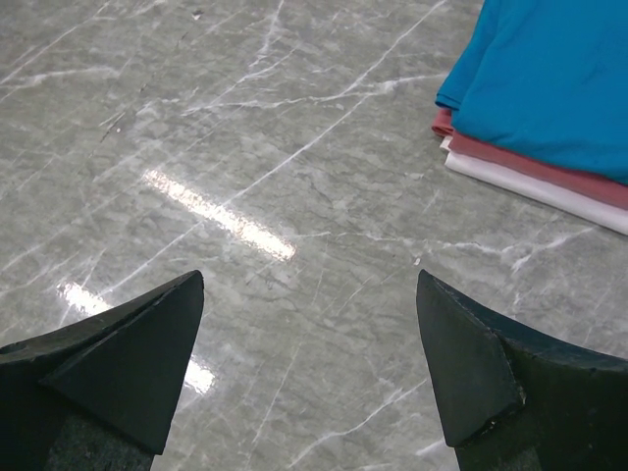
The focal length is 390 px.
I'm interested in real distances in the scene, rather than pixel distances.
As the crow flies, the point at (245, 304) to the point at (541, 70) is 32 cm.
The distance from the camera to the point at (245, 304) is 34 cm.
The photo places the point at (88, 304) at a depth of 35 cm.
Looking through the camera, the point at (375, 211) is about 36 cm away.
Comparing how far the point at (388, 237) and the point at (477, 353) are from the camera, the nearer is the point at (477, 353).
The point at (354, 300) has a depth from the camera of 34 cm.
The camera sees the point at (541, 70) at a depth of 32 cm.
